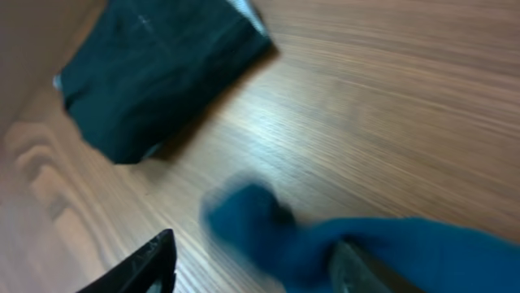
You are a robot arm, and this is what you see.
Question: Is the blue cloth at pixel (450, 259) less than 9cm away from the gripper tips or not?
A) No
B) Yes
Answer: A

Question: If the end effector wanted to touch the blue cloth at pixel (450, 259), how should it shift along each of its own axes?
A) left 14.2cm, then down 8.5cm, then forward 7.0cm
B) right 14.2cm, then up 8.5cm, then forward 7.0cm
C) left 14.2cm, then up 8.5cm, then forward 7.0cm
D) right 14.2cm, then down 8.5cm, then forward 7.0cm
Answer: D

